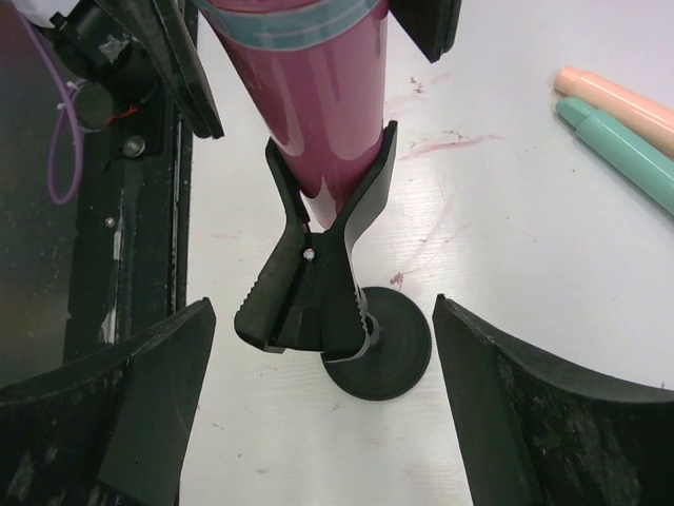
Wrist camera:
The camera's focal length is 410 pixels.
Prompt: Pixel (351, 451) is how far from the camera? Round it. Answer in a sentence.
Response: The camera depth at pixel (351, 451) is 39 centimetres.

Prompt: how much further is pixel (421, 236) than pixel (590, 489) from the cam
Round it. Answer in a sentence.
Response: The additional distance from the camera to pixel (421, 236), beyond pixel (590, 489), is 37 centimetres.

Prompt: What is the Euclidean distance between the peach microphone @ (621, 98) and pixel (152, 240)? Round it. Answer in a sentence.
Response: distance from the peach microphone @ (621, 98) to pixel (152, 240) is roughly 53 centimetres

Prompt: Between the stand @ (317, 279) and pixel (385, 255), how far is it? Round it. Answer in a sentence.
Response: The segment joining pixel (385, 255) and the stand @ (317, 279) has a length of 31 centimetres.

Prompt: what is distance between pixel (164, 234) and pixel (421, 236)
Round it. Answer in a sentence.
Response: In the real scene, pixel (164, 234) and pixel (421, 236) are separated by 30 centimetres, point to point.

